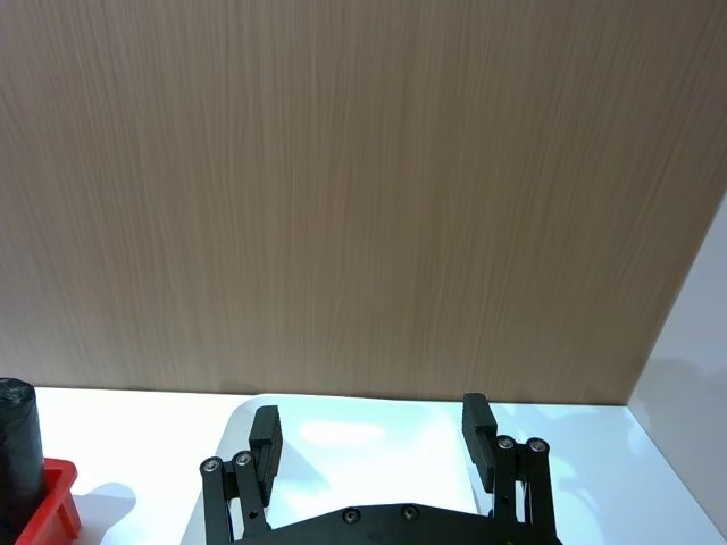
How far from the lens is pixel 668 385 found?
1.646 feet

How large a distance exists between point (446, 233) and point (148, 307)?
33.6 centimetres

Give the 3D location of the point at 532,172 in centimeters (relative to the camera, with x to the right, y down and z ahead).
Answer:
(16.3, -9.7, 42.5)

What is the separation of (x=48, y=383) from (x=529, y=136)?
61.8cm

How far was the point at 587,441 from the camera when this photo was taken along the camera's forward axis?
1.711ft

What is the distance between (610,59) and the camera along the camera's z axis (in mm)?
378

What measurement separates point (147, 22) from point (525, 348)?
50.0 centimetres

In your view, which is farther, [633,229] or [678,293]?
[678,293]

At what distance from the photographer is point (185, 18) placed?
362 mm

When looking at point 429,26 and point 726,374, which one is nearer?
point 429,26

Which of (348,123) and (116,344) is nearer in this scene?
(348,123)

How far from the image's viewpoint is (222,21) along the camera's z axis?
0.363 metres

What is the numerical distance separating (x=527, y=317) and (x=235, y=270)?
0.328 metres

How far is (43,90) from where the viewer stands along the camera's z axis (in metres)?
0.387

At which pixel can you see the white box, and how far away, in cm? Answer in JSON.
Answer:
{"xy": [375, 449], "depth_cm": 41.7}

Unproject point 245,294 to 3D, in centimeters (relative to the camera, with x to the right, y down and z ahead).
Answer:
(-12.6, 2.3, 49.0)

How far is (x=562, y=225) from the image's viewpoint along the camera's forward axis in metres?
0.452

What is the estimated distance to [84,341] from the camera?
1.703 feet
